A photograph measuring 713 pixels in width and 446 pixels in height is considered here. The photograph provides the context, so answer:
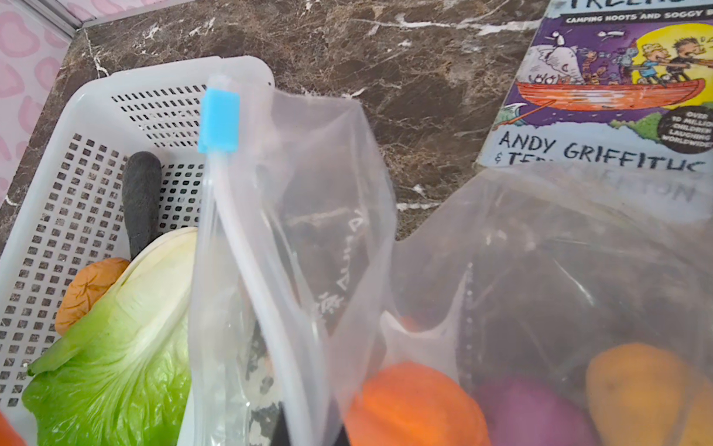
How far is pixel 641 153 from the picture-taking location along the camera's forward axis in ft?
0.89

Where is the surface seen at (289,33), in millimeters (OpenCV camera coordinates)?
(-81, -210, 440)

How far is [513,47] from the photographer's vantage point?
346 mm

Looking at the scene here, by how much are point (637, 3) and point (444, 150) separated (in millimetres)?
163

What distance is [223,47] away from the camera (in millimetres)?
473

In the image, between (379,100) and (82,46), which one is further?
(82,46)

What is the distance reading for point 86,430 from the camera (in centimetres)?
27.4

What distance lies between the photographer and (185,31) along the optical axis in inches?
20.10

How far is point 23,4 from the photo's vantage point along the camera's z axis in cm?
57.2

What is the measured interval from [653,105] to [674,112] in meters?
0.01

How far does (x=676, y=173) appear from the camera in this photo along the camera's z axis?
258 millimetres

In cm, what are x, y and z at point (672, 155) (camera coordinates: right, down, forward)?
(18.9, -4.1, 26.3)

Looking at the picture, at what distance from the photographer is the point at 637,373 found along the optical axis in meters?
0.24

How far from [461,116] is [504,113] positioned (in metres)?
0.04

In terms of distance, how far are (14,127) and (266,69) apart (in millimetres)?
596

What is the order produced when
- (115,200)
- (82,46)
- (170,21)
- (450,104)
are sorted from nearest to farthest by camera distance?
(450,104) < (115,200) < (170,21) < (82,46)

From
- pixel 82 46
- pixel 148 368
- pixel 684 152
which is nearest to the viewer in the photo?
pixel 684 152

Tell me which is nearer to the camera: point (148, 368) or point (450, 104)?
point (148, 368)

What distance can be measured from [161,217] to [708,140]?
0.45 meters

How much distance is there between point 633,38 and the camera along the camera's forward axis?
29.2cm

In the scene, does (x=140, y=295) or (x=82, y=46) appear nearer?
(x=140, y=295)

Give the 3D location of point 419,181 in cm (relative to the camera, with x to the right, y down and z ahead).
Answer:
(5.1, -3.4, 34.1)

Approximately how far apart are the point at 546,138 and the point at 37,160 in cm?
68.6
